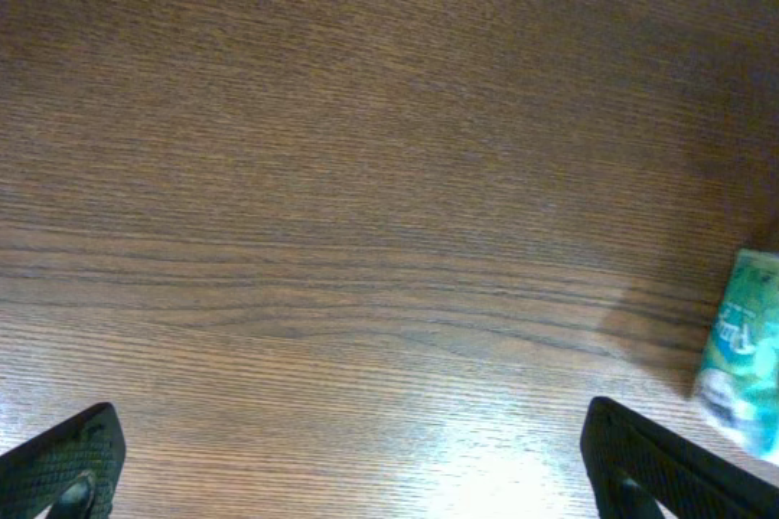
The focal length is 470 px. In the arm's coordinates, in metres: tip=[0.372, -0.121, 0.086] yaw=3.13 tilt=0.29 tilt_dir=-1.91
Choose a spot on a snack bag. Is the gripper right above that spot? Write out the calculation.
Snack bag: pixel (753, 401)
Going straight down, the gripper lands at: (331, 302)
Offset right in the picture ~ 0.176 m
Offset up in the picture ~ -0.041 m
Picture right, in the arm's axes = (cos(yaw), sin(yaw)) = (cos(3.13), sin(3.13)) = (-1.000, 0.012)
Picture up, in the arm's axes = (-sin(yaw), cos(yaw)) = (-0.012, -1.000)
Move = offset right * picture right + offset up * picture up = 0.176 * (-1.000, 0.012) + (-0.041) * (-0.012, -1.000) = (-0.176, 0.043) m
New position = tip + move = (0.372, -0.121) + (-0.176, 0.043) = (0.196, -0.078) m
Distance to move = sqrt((-0.176)**2 + 0.043**2) = 0.181 m
Lined up (within 0.02 m)? 0.181 >= 0.02, so no
